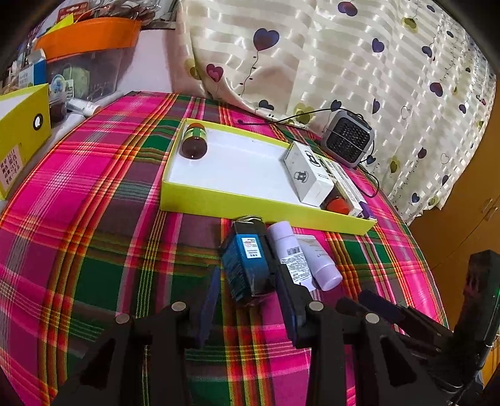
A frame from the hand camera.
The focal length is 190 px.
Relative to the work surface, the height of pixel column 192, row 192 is 2.9 centimetres.
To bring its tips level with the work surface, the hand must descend 2.2 centimetres.
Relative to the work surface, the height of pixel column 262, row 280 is 3.5 centimetres.
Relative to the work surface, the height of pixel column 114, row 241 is 0.0 centimetres.
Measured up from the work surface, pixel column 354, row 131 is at 9.4 centimetres.
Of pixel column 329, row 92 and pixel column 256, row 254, pixel column 256, row 254 is lower.
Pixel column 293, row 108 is 5.3 centimetres above the work surface.
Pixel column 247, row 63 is 13.3 centimetres above the work surface.
